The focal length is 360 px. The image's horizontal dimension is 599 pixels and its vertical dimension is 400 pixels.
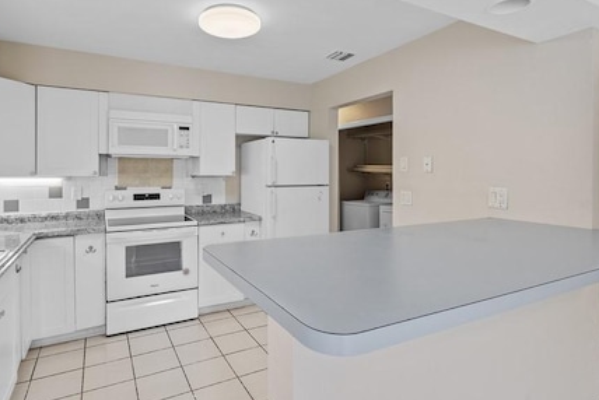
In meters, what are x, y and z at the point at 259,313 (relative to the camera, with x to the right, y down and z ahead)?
(-0.40, 1.08, 3.51)

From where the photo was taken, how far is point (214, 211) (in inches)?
156

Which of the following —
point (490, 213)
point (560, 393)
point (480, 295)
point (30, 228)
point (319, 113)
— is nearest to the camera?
point (480, 295)

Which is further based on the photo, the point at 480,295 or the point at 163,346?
the point at 163,346

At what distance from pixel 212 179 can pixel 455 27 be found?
268 cm

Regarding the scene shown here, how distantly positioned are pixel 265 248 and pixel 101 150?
8.08ft

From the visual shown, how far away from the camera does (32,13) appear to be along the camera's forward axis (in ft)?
7.42

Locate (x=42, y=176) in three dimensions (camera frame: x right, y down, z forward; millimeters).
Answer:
(-2179, -202, 2898)

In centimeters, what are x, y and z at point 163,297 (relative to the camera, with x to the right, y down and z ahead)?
(-121, 85, 316)

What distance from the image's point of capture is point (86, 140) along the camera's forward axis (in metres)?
2.99

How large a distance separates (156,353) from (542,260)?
2.55 meters

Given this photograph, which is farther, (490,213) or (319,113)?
(319,113)

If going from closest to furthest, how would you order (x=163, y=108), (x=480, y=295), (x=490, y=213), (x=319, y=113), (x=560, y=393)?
1. (x=480, y=295)
2. (x=560, y=393)
3. (x=490, y=213)
4. (x=163, y=108)
5. (x=319, y=113)

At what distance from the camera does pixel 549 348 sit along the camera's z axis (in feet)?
5.62

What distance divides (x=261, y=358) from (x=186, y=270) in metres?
1.08

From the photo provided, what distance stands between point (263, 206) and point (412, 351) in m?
2.56

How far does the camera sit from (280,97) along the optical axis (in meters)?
4.05

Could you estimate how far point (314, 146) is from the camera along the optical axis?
3.87 metres

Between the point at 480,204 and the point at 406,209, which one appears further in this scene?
the point at 406,209

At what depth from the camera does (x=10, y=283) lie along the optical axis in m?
2.02

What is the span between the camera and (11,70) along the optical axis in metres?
2.76

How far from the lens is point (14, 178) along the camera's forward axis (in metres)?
2.87

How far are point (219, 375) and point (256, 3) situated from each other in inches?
96.5
